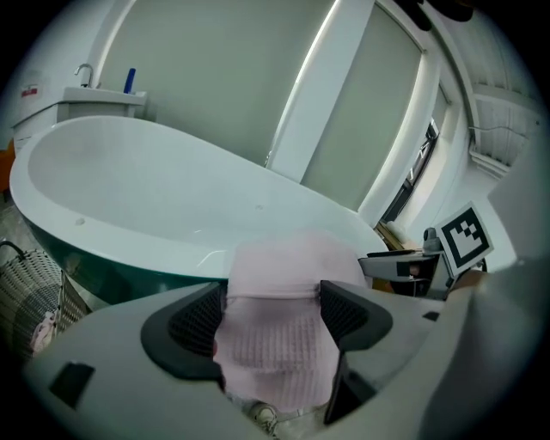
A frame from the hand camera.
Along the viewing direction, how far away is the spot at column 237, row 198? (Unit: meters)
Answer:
~0.688 m
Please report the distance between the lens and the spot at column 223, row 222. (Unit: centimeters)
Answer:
~69.6 cm
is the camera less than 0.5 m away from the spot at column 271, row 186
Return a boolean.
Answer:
False
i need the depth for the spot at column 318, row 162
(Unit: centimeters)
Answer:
~88.9 cm
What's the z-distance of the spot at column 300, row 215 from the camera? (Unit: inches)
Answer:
~33.1 in
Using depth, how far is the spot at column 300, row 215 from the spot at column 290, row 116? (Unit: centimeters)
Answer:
~58.2 cm
